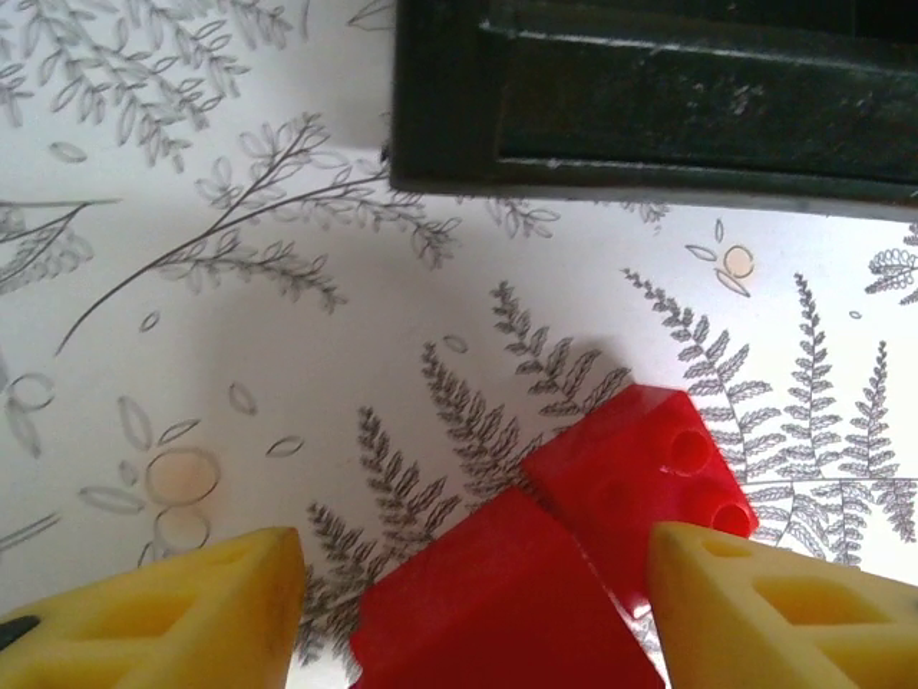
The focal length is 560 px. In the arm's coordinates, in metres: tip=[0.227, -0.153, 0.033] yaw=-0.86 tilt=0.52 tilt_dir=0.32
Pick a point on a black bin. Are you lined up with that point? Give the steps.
Black bin: pixel (660, 94)
Where the gripper would land: (474, 550)
Offset right in the picture ~ 0.023 m
Offset up in the picture ~ 0.070 m
Picture right, in the arm's axes = (cos(yaw), sin(yaw)) = (cos(-0.86), sin(-0.86)) = (0.652, -0.758)
Picture up, in the arm's axes = (-sin(yaw), cos(yaw)) = (0.758, 0.652)
Move = offset right * picture right + offset up * picture up = 0.023 * (0.652, -0.758) + 0.070 * (0.758, 0.652) = (0.068, 0.028) m
New position = tip + move = (0.227, -0.153) + (0.068, 0.028) = (0.295, -0.125) m
Distance to move = sqrt(0.068**2 + 0.028**2) = 0.074 m
Lined up (within 0.02 m)? 0.074 >= 0.02, so no
